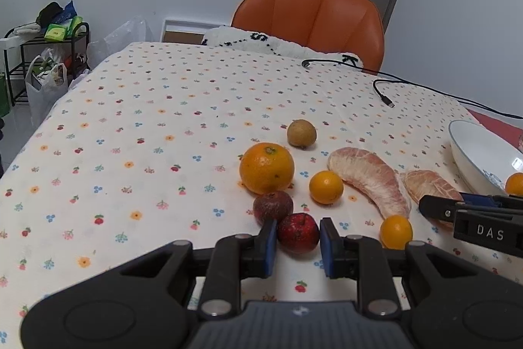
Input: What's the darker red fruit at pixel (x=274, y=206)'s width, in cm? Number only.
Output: 2.5
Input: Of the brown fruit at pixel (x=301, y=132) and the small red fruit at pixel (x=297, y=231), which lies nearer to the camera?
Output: small red fruit
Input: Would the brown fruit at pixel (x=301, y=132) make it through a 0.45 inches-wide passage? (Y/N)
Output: N
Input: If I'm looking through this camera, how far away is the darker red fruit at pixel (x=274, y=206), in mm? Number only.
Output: 166
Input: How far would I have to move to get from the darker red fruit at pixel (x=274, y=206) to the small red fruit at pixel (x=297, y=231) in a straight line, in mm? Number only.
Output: 24
